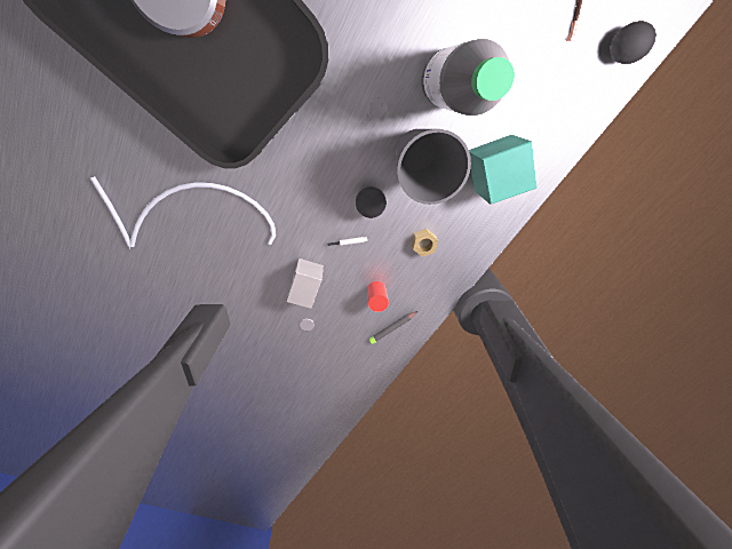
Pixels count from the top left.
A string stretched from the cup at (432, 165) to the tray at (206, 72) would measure 28 cm.
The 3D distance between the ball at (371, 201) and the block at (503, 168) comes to 16 cm.
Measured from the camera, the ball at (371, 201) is 43 cm away.
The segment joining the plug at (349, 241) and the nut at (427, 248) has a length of 11 cm.
